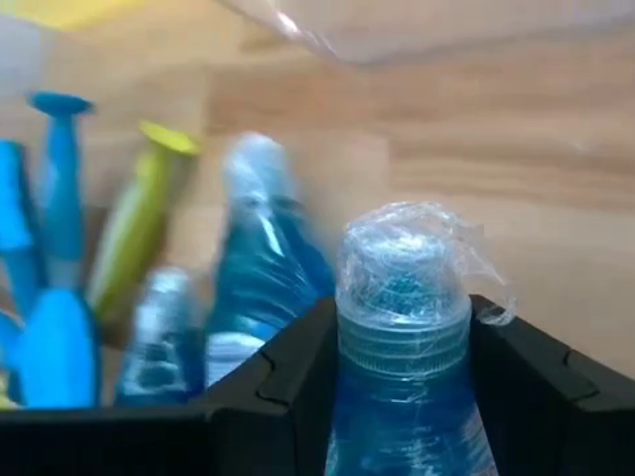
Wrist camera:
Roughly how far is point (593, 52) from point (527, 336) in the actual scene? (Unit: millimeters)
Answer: Roughly 119 mm.
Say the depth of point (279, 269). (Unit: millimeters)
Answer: The camera is 194 mm from point (279, 269).
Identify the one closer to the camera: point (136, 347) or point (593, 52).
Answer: Point (593, 52), it seems.
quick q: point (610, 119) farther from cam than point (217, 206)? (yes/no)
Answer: no
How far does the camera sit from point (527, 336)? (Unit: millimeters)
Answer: 76 mm from the camera.
